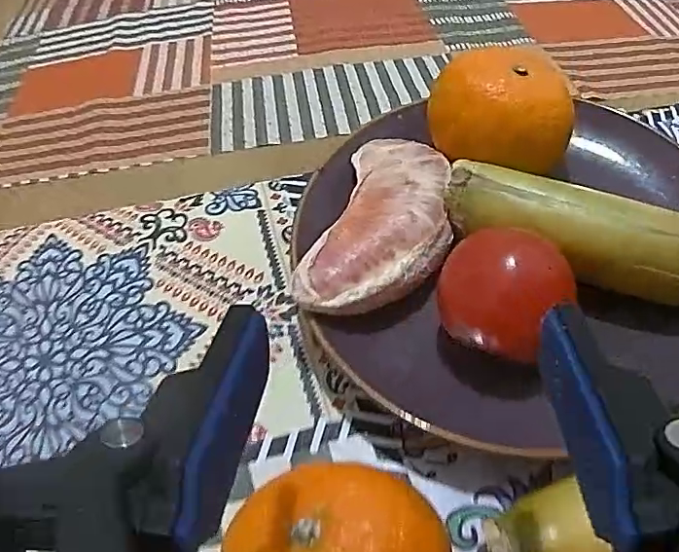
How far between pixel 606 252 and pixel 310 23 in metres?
0.645

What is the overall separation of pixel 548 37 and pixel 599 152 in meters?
0.512

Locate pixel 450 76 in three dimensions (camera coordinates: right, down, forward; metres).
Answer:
(0.048, -0.086, 0.245)

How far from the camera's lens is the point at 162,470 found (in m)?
0.080

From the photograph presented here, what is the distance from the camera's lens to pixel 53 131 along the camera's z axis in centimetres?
63.5

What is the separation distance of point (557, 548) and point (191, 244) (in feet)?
0.664

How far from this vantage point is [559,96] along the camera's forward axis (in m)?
0.238

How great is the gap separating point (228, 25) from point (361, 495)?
2.404 ft

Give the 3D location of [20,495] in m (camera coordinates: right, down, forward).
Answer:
(-0.046, 0.033, 0.073)

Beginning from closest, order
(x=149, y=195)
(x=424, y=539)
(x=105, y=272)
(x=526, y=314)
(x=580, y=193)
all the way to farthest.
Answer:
1. (x=424, y=539)
2. (x=526, y=314)
3. (x=580, y=193)
4. (x=105, y=272)
5. (x=149, y=195)

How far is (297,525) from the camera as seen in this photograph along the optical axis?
0.147 m

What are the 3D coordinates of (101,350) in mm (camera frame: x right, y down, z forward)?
(-101, 35, 240)

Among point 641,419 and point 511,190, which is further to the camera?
point 511,190

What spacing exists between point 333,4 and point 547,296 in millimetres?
706

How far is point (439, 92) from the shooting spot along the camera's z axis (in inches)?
9.72

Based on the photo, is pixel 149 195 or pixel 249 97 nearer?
pixel 149 195

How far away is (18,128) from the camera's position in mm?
644

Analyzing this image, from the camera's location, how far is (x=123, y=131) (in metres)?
0.625

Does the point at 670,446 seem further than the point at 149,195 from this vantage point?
No

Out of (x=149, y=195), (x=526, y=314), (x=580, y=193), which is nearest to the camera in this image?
(x=526, y=314)

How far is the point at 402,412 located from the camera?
0.621ft

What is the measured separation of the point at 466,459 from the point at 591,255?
0.087m

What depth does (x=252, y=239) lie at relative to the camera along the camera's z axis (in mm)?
274
